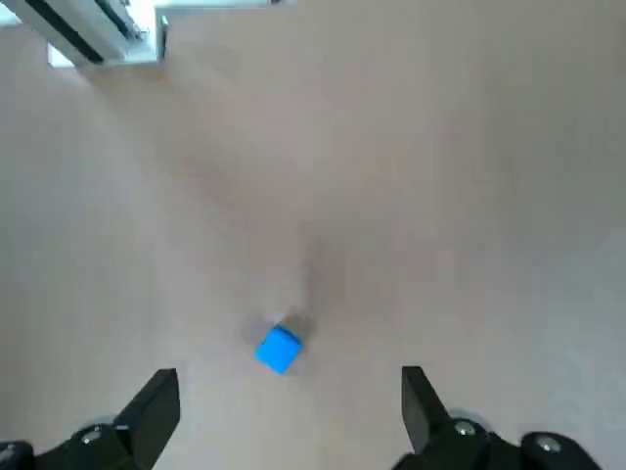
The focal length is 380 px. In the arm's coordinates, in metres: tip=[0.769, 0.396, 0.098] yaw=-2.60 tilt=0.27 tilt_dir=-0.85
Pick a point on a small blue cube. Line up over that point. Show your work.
Small blue cube: at (281, 347)
Where the gripper would land: (307, 343)
Error right in the picture ≈ -0.015 m
Error up in the picture ≈ 0.000 m
Picture right, in the arm's axes = (cos(yaw), sin(yaw)) = (cos(-2.60), sin(-2.60)) = (-0.857, -0.516)
Picture up, in the arm's axes = (-sin(yaw), cos(yaw)) = (0.516, -0.857)
Move = error right · picture right + error up · picture up = -0.015 · (-0.857, -0.516) + 0.000 · (0.516, -0.857) = (0.013, 0.008) m
Goal = tip + move = (0.769, 0.396) + (0.013, 0.008) = (0.782, 0.404) m
Distance to move = √(0.013² + 0.008²) = 0.015 m
Lined up to begin with (within 0.02 m)? 0.015 < 0.02, so yes
